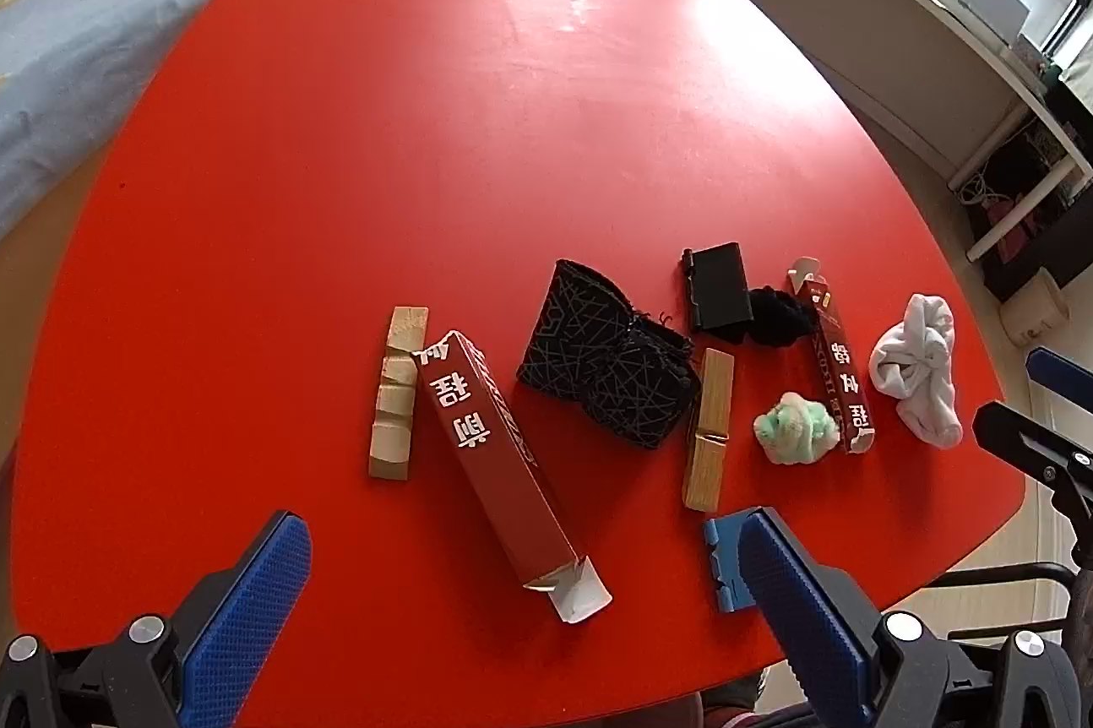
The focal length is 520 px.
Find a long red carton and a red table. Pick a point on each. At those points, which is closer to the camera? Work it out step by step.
Long red carton: at (499, 470), depth ≈ 14.4 cm
Red table: at (436, 141), depth ≈ 22.0 cm
Compare the depths: 14.4 < 22.0
Closer to the camera: long red carton
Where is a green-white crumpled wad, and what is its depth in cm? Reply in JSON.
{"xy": [795, 430], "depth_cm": 16.5}
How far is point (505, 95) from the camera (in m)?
0.247
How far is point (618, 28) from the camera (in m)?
0.318
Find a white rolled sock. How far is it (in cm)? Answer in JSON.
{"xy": [919, 371], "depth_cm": 18.8}
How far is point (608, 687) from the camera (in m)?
0.134
